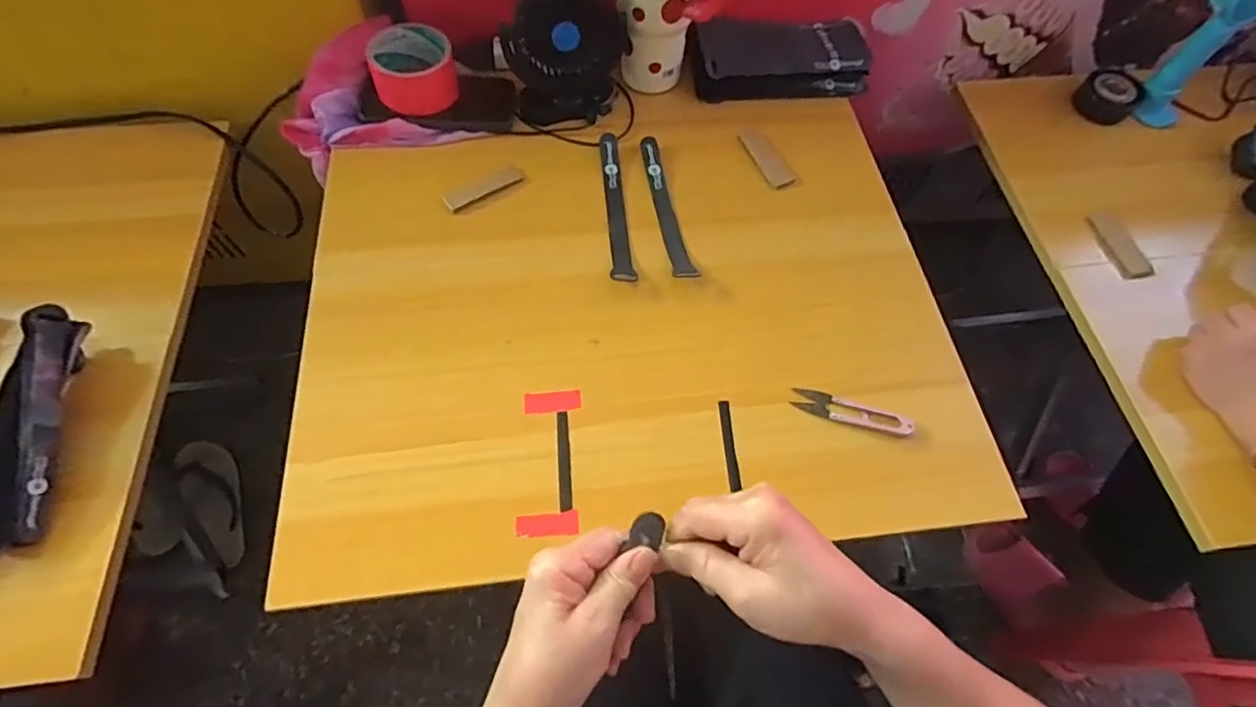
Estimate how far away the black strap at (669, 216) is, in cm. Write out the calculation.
Endpoints: (642, 138), (687, 278)
Actual span ≈ 15.2 cm
Span in pixels = √((687 - 642)² + (278 - 138)²) = 147 px
Focal length ≈ 580 px
Depth = focal length · actual span / span in pixels = 580 · 15.2 / 147 = 60.0 cm
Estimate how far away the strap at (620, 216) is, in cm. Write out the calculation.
Endpoints: (603, 134), (624, 281)
Actual span ≈ 15.3 cm
Span in pixels = √((624 - 603)² + (281 - 134)²) = 148 px
Depth = focal length · actual span / span in pixels = 580 · 15.3 / 148 = 60.0 cm
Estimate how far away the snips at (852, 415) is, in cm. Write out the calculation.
Endpoints: (793, 391), (915, 427)
Actual span ≈ 11.1 cm
Span in pixels = √((915 - 793)² + (427 - 391)²) = 127 px
Depth = focal length · actual span / span in pixels = 580 · 11.1 / 127 = 50.7 cm
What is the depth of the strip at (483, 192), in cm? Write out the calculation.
Endpoints: (445, 206), (521, 170)
Actual span ≈ 8.7 cm
Span in pixels = √((521 - 445)² + (206 - 170)²) = 84 px
Depth = focal length · actual span / span in pixels = 580 · 8.7 / 84 = 60.1 cm
